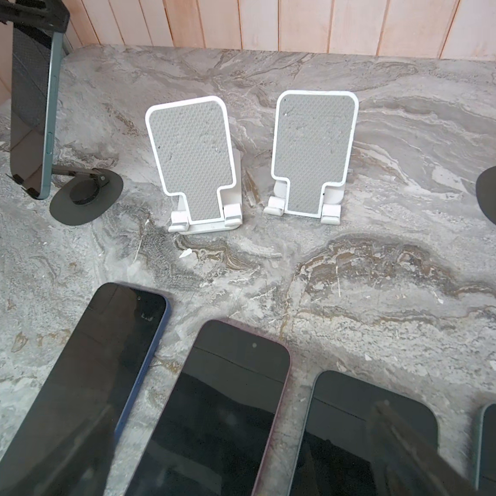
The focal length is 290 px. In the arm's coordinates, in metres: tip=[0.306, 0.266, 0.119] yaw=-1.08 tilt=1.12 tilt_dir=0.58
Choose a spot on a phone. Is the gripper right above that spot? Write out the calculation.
Phone: at (29, 113)
Where the gripper would land: (264, 449)
Gap right in the picture ≈ -0.190 m
Gap up in the picture ≈ 0.237 m
Picture right, in the arm's axes = (cos(yaw), sin(yaw)) = (cos(-1.08), sin(-1.08)) = (0.471, -0.882)
Picture up, in the arm's axes = (-sin(yaw), cos(yaw)) = (0.882, 0.471)
Move = gap right · picture right + gap up · picture up = -0.190 · (0.471, -0.882) + 0.237 · (0.882, 0.471) = (0.120, 0.279) m
Goal = tip + move = (0.306, 0.266) + (0.120, 0.279) = (0.426, 0.545) m
Length of the move = √(0.120² + 0.279²) = 0.304 m
Lined up (within 0.02 m)? 0.304 ≥ 0.02, so no
